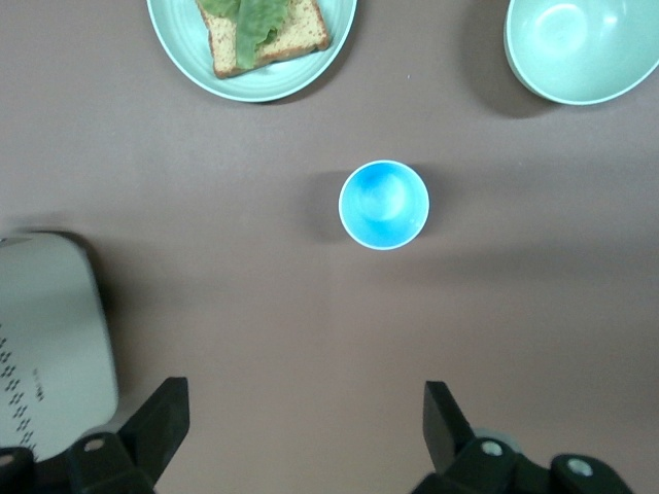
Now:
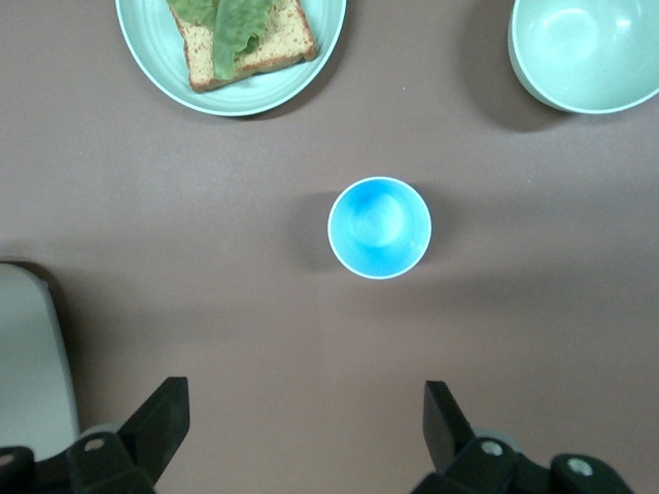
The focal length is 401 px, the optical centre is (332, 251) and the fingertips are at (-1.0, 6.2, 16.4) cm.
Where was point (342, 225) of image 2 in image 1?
[351, 202]
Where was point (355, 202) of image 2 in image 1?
[363, 181]
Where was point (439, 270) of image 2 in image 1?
[436, 242]
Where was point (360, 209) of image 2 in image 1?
[367, 187]
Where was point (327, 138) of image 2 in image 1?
[338, 122]
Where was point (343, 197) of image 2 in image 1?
[352, 177]
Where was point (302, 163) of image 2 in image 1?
[314, 144]
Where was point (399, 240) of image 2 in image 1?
[400, 215]
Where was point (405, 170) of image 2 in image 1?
[408, 152]
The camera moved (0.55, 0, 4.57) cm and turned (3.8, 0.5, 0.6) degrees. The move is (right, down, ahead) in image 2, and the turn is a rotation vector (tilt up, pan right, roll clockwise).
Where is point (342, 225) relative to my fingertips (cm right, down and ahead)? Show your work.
Same point in image 1: (351, 202)
Lens distortion: small
Corrected for the turn = (351, 202) rotated by (-3.8, -0.5, -0.6) degrees = (347, 229)
Shift in x = 347 - 342 = 5 px, too small to triangulate
Depth: about 36.0 cm
Right of the camera = (x - centre x) * depth / focal length = (342 - 332) * 36.0 / 401 = 0.9 cm
Down from the camera = (y - centre y) * depth / focal length = (225 - 251) * 36.0 / 401 = -2.3 cm
Offset = (right, down, depth) - fingertips = (0.9, -2.3, 36.0) - (-1.0, 6.2, 16.4) = (1.9, -8.5, 19.6) cm
Is that point where the fingertips would close? no
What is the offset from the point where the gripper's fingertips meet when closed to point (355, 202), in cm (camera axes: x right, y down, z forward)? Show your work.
Same point in image 1: (363, 181)
Lens distortion: small
Corrected for the turn = (363, 181) rotated by (-3.8, -0.5, -0.6) degrees = (359, 208)
Shift in y = 208 - 202 = 6 px, too small to triangulate
Depth: about 36.7 cm
Right of the camera = (x - centre x) * depth / focal length = (355 - 332) * 36.7 / 401 = 2.1 cm
Down from the camera = (y - centre y) * depth / focal length = (202 - 251) * 36.7 / 401 = -4.5 cm
Offset = (right, down, depth) - fingertips = (2.1, -4.5, 36.7) - (-1.0, 6.2, 16.4) = (3.1, -10.7, 20.3) cm
Is that point where the fingertips would close? no
